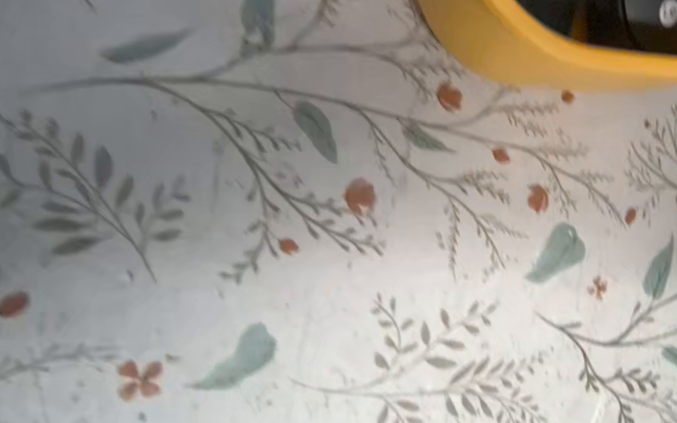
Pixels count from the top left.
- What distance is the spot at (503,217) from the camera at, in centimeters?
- Approx. 20.9 centimetres.
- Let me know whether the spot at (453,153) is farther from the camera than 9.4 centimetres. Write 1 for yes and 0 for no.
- 1
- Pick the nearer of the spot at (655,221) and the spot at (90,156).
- The spot at (90,156).
